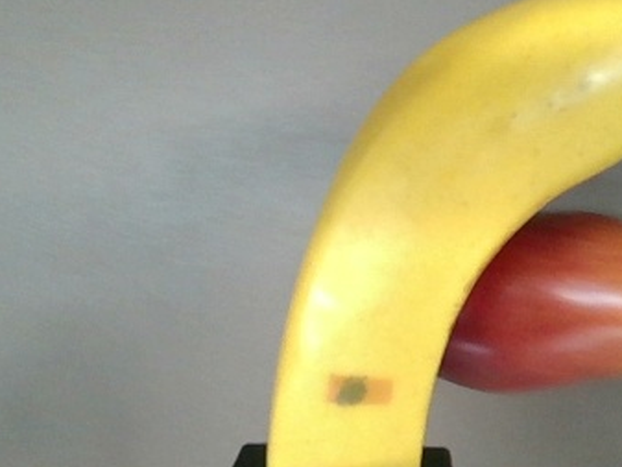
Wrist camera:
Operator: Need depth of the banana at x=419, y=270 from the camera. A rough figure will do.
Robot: 13 cm.
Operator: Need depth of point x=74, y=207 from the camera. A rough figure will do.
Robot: 32 cm.
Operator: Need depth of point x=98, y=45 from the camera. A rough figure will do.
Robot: 31 cm.
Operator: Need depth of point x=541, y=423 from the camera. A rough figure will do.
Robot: 29 cm.
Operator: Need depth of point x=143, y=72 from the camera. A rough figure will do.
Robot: 31 cm.
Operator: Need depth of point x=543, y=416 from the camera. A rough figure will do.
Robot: 29 cm.
